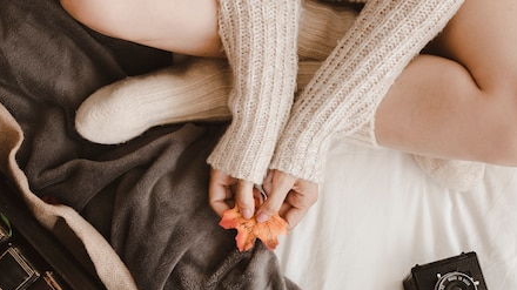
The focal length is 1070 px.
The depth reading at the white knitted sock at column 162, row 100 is one hundred twenty-four centimetres.
